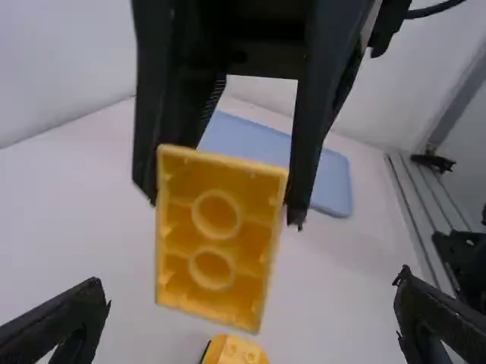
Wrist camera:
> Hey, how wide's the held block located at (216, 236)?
Roughly 33 mm.
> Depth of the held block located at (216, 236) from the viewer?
It's 79 mm away.
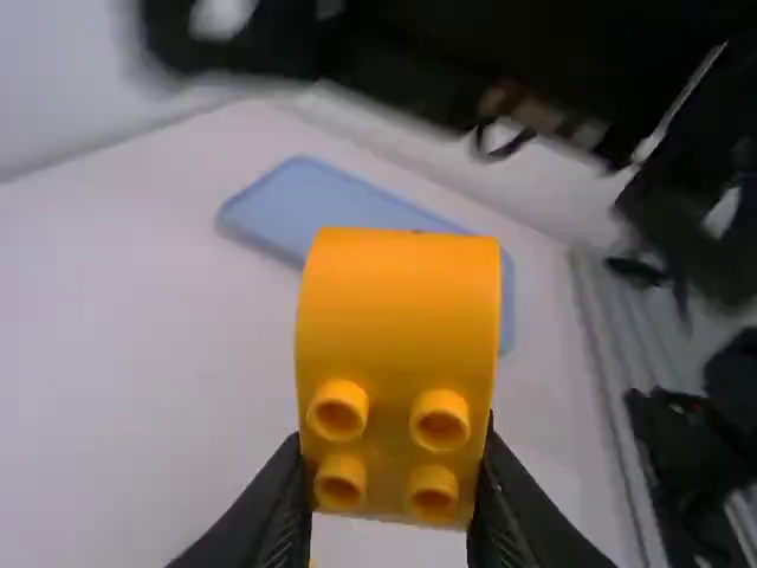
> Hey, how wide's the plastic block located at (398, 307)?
Roughly 32 mm.
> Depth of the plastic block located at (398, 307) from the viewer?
It's 75 mm away.
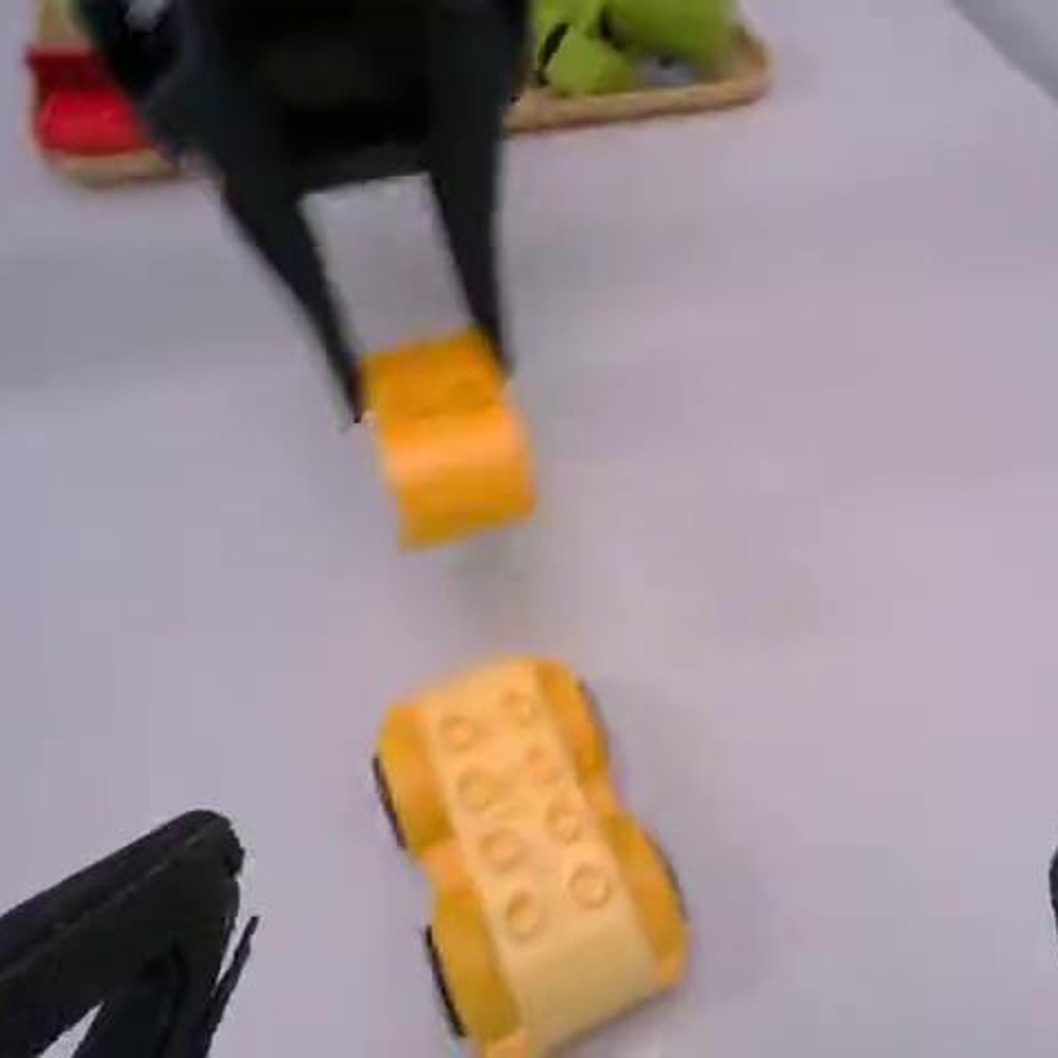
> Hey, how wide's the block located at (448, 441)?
Roughly 32 mm.
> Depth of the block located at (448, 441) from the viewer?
It's 194 mm away.
